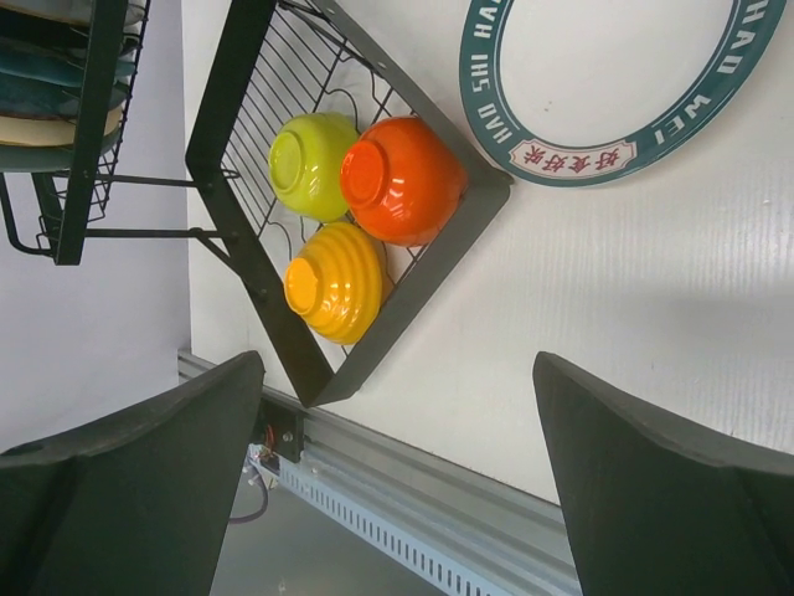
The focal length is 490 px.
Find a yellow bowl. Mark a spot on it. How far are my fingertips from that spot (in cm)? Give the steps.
Where the fingertips would meet: at (393, 361), depth ≈ 14.9 cm
Yellow bowl: at (310, 148), depth ≈ 45.1 cm
Forward = object depth − fingertip depth = 45.1 − 14.9 = 30.2 cm
Right of the fingertips ≈ -8.1 cm
Down from the fingertips ≈ -16.3 cm
Straight-line distance = √(forward² + right² + down²) = √(30.2² + (-8.1)² + (-16.3)²) = 35.3 cm
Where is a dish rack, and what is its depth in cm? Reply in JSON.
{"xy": [290, 58], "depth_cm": 57.4}
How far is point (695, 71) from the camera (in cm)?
27.3
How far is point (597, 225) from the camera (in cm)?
33.3
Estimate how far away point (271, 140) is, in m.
0.612
